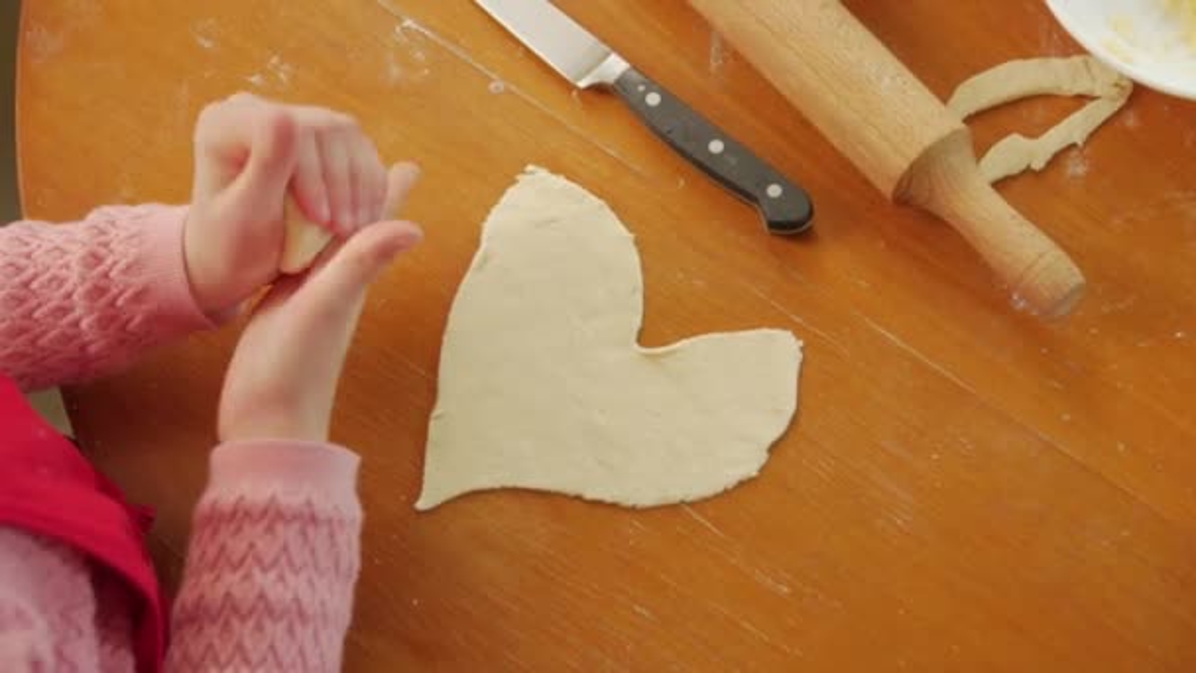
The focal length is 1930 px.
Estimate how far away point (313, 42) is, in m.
0.944
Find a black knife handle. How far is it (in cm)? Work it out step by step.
Pixel: (718, 154)
Endpoints: (618, 77), (809, 227)
Size in pixels = sqrt((809 - 618)**2 + (227 - 77)**2) = 243 px
Real size ~ 11.4 cm
Depth = focal length * real size / size in pixels = 1930 * 11.4 / 243 = 90.5 cm
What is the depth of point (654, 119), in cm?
91.7
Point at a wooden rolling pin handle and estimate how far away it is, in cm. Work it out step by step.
Pixel: (994, 229)
Endpoints: (919, 158), (1073, 307)
Size in pixels = sqrt((1073 - 919)**2 + (307 - 158)**2) = 214 px
Real size ~ 9.6 cm
Depth = focal length * real size / size in pixels = 1930 * 9.6 / 214 = 86.6 cm
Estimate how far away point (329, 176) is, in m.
0.849
